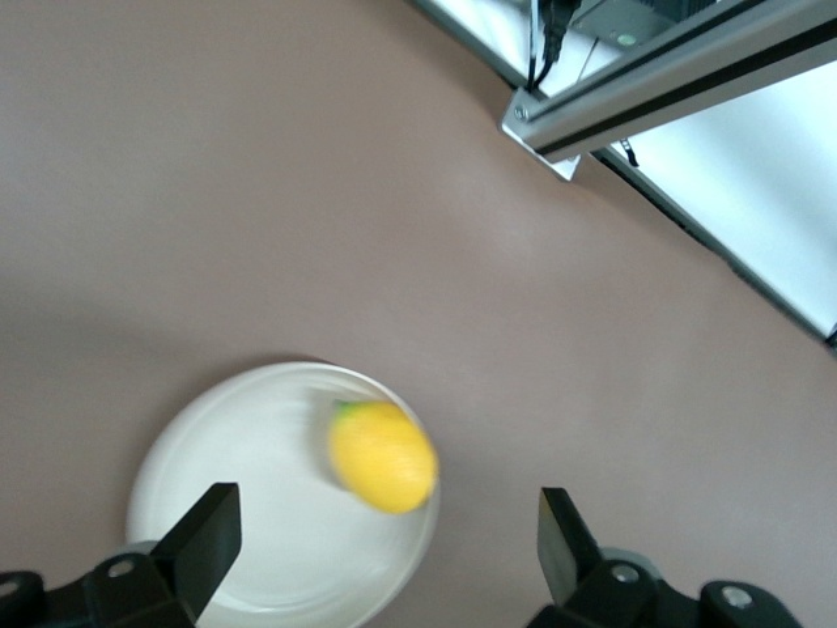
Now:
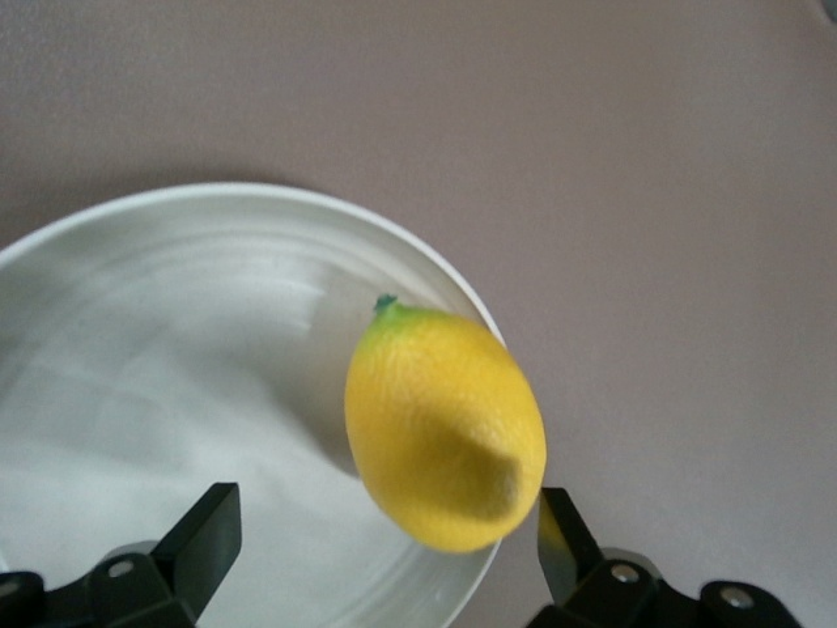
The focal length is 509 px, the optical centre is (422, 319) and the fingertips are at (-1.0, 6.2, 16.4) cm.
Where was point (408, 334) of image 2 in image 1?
[351, 417]
